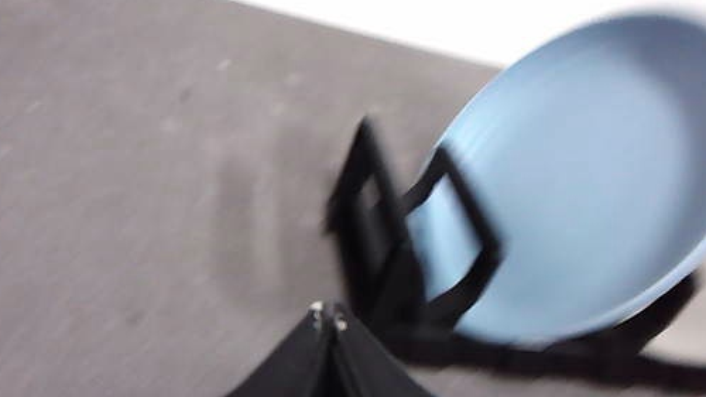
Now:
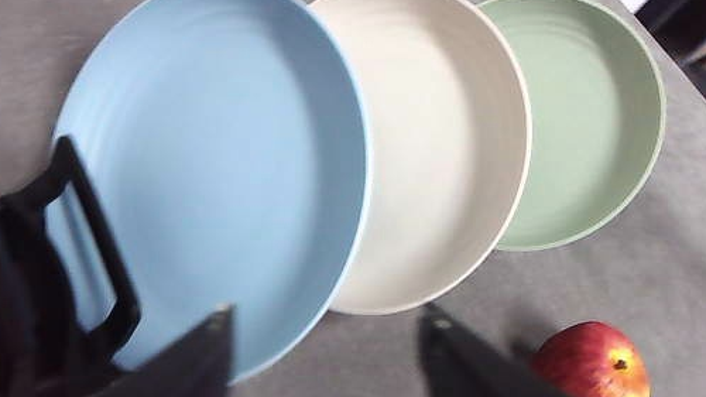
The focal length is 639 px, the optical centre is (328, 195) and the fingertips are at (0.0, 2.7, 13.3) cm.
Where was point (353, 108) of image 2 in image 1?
out of view
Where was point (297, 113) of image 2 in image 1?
[665, 119]
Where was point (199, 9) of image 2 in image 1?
[577, 51]
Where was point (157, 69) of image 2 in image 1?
[532, 101]
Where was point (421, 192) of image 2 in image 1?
out of view
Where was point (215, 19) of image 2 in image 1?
[590, 58]
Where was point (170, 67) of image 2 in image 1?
[541, 101]
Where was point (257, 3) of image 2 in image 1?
[638, 36]
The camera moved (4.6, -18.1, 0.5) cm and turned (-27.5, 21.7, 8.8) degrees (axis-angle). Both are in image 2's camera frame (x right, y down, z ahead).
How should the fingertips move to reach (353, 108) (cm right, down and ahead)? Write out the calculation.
In image 1: out of view, so can't triangulate
Depth by eye ≈ 29.4 cm
Right of the camera = (x − centre x) × depth ÷ focal length = (353 − 328) × 29.4 ÷ 639 = 1.2 cm
Down from the camera = (y − centre y) × depth ÷ focal length = (108 − 195) × 29.4 ÷ 639 = -4.0 cm
Offset = (right, down, depth) − fingertips = (1.2, -4.0, 29.4) − (0.0, 2.7, 13.3) = (1.2, -6.7, 16.1) cm
Between the fingers? no
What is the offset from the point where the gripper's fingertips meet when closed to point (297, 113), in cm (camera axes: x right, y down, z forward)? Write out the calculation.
In image 1: (665, 119)
Lens distortion: small
Without the rotation = (665, 119) rotated by (27.5, -21.7, -8.8) degrees = (389, -249)
Disparity in y = -249 − 113 = -362 px
Pixels from centre = -249 − 195 = -444 px
Depth = (focal length × move down − pixels from centre × move ahead) ÷ disparity = (639 × (-18.1) − (-444) × 0.5) ÷ (-362) = (-11565.9 − (-222)) ÷ (-362) = -11343.9 ÷ (-362) = 31.3 cm
Right of the camera = (x − centre x) × depth ÷ focal length = (297 − 328) × 31.3 ÷ 639 = -1.5 cm
Down from the camera = (y − centre y) × depth ÷ focal length = (113 − 195) × 31.3 ÷ 639 = -4.0 cm
Offset = (right, down, depth) − fingertips = (-1.5, -4.0, 31.3) − (0.0, 2.7, 13.3) = (-1.5, -6.7, 18.0) cm
Between the fingers? no
